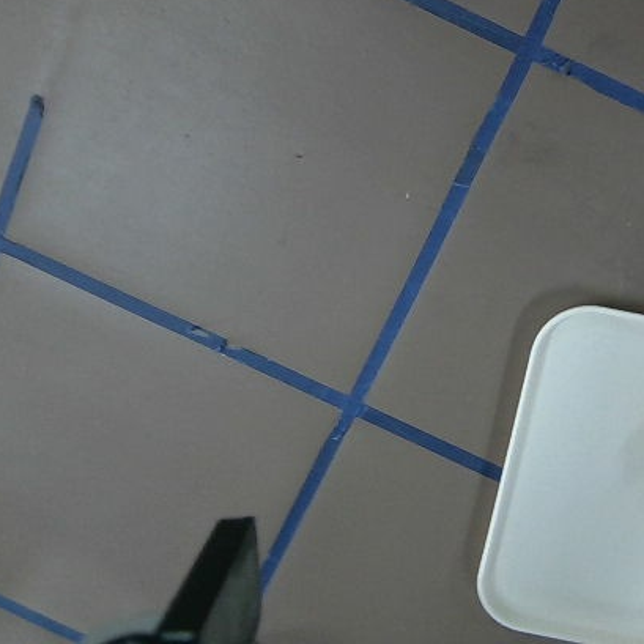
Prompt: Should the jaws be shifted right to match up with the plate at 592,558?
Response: Yes.

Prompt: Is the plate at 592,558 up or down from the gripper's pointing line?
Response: Down.

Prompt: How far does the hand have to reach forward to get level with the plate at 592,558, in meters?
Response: Approximately 0.287 meters.

